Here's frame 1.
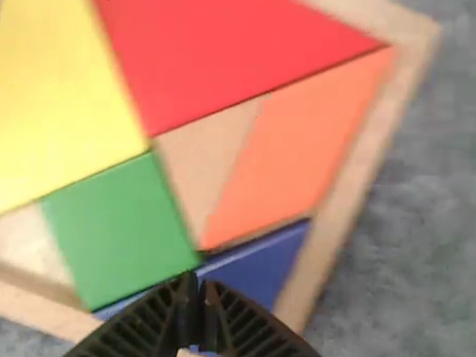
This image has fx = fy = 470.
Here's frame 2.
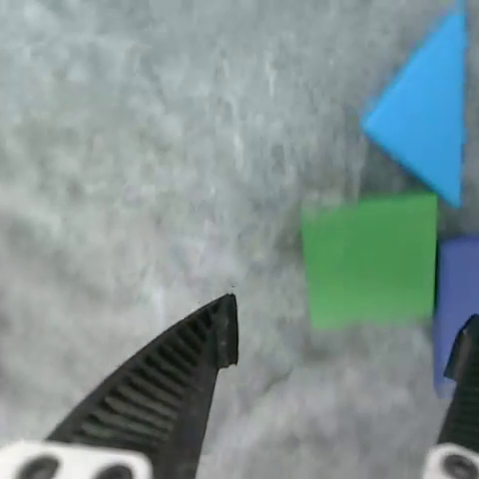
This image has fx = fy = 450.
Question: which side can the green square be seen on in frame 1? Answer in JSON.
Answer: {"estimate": "left"}

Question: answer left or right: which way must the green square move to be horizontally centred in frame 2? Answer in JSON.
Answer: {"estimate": "left"}

